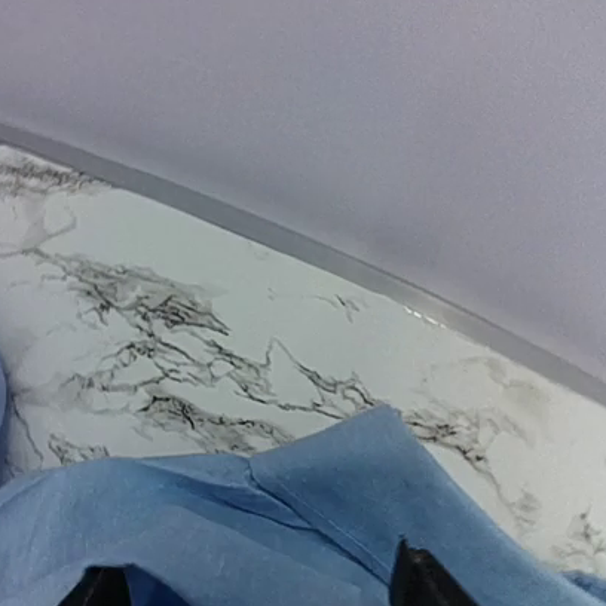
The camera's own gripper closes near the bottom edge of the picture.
Is the light blue cloth at (257, 559) beyond where the jaws end up after a 30 mm advance along their pointing direction? True or false? -> true
